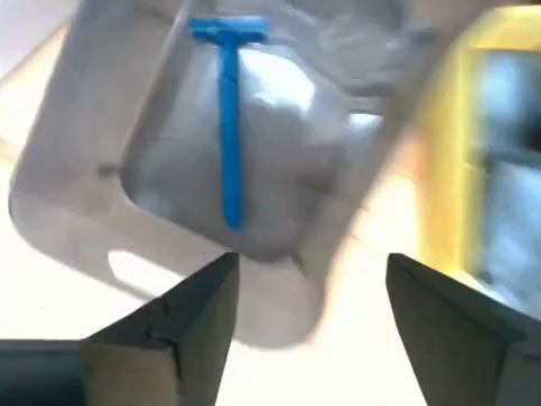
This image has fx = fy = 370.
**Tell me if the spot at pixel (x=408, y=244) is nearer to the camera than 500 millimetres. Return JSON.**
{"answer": true}

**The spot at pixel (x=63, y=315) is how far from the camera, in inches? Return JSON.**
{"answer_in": 9}

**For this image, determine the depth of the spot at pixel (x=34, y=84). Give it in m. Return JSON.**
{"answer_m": 0.21}

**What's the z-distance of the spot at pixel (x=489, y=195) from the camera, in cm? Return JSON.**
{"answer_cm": 15}

